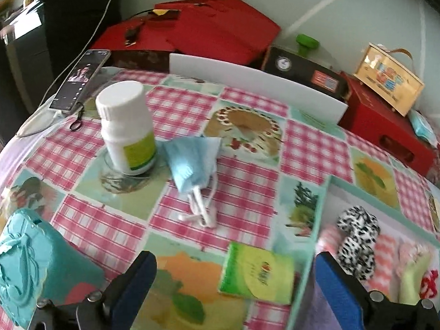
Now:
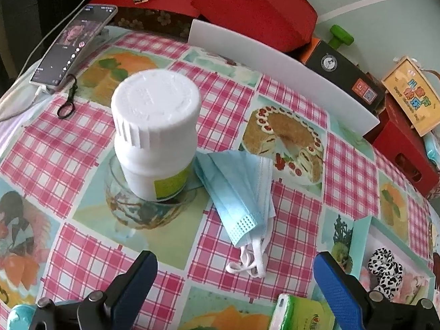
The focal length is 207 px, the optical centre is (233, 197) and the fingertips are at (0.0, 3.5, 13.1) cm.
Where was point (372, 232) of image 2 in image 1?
[337, 193]
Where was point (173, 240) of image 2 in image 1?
[141, 199]
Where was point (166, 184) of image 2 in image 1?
[134, 152]
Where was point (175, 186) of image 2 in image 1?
[143, 157]
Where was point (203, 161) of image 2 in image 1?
[167, 145]
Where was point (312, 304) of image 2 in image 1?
[262, 252]
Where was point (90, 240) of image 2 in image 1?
[83, 203]
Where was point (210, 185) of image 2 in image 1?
[170, 159]
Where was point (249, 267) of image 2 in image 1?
[197, 215]
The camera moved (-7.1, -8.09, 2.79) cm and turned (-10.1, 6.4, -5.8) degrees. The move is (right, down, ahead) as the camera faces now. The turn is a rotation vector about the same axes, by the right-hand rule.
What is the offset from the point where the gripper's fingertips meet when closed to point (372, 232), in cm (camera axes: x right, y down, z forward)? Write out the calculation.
Same point in image 1: (337, 193)
Lens distortion: too large to triangulate
Depth ≈ 23.6 cm
Right of the camera ≈ 19.1 cm
Down from the camera ≈ 4.9 cm
From the fingertips = (right, down, depth) − fingertips = (19.1, 4.9, 23.6) − (0.0, 3.5, 13.1) = (19.1, 1.4, 10.5) cm
Between the fingers? no
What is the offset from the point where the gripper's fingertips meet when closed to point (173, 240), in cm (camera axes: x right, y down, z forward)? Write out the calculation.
Same point in image 1: (141, 199)
Lens distortion: small
With the camera's turn undone = (141, 199) rotated by (10.1, -6.4, 5.8) degrees = (112, 150)
Parallax in y = 150 − 240 = -90 px
Pixels from centre = 150 − 197 = -47 px
Depth = (focal length × move down − pixels from centre × move ahead) ÷ parallax = (207 × (-8.09) − (-47) × 2.79) ÷ (-90) = (-1674.63 − (-131.13)) ÷ (-90) = -1543.5 ÷ (-90) = 17.1 cm
Right of the camera ≈ -5.2 cm
Down from the camera ≈ 3.7 cm
From the fingertips = (right, down, depth) − fingertips = (-5.2, 3.7, 17.1) − (0.0, 3.5, 13.1) = (-5.2, 0.2, 4.0) cm
Between the fingers? no
